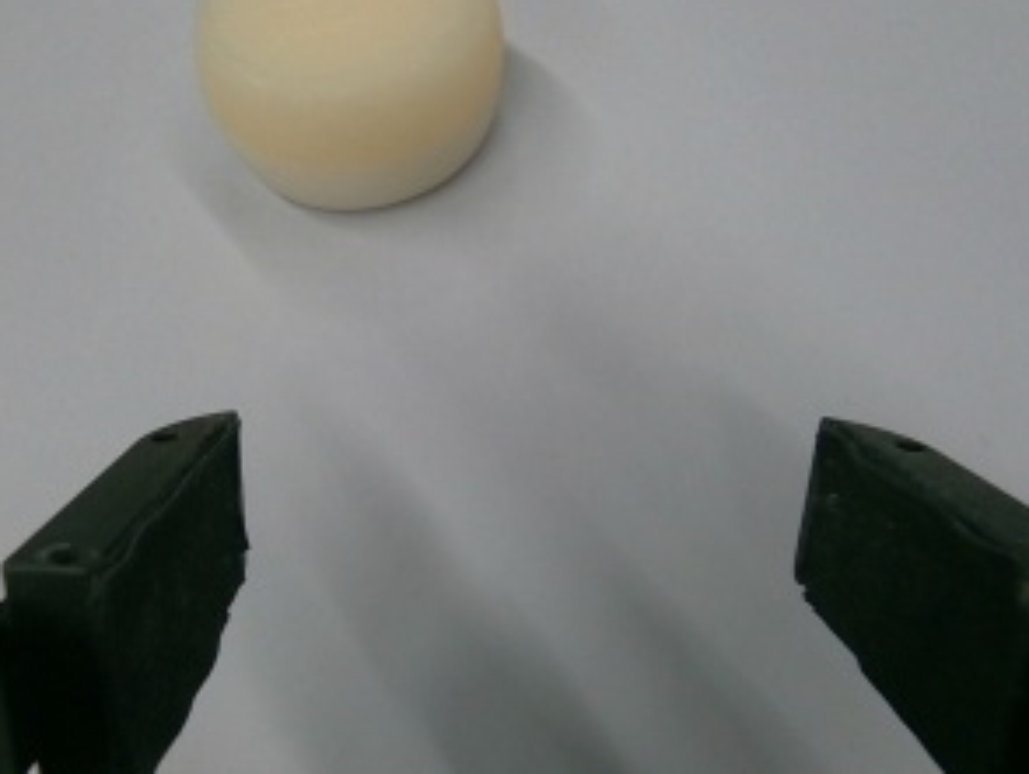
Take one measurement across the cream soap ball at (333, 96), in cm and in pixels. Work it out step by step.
True span ≈ 6.1 cm
Opposite edges: (208, 96), (498, 96)
Apparent span = 498 - 208 = 290 px
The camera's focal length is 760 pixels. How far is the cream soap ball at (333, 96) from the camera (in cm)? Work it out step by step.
Distance from the camera = focal length * true span / apparent span = 760 * 6.1 / 290 = 16.0 cm
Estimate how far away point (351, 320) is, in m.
0.17
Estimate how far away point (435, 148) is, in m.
0.16
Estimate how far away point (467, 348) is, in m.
0.16
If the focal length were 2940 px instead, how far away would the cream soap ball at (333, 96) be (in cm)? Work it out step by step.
Distance from the camera = focal length * true span / apparent span = 2940 * 6.1 / 290 = 61.8 cm
